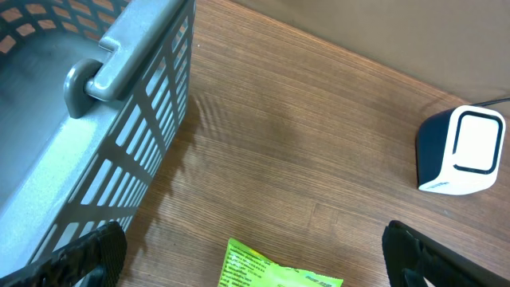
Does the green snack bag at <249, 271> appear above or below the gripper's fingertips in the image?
below
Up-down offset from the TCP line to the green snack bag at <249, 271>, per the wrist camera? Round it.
0.20 m down
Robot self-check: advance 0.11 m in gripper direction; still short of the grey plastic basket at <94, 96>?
nope
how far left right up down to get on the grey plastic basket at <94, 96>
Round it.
0.07 m left, 0.04 m up
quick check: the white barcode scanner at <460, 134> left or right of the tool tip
right
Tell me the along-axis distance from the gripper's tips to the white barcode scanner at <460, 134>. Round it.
0.26 m
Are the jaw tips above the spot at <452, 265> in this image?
yep
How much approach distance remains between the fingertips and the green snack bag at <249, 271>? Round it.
0.14 m
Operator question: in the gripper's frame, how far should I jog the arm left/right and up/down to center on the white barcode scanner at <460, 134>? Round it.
0.29 m right, 0.07 m down
